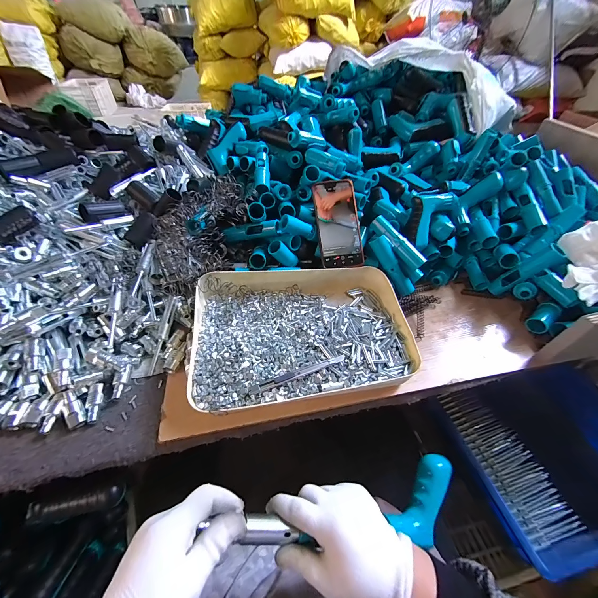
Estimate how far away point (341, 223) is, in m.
0.488
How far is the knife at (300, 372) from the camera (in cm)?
36.9
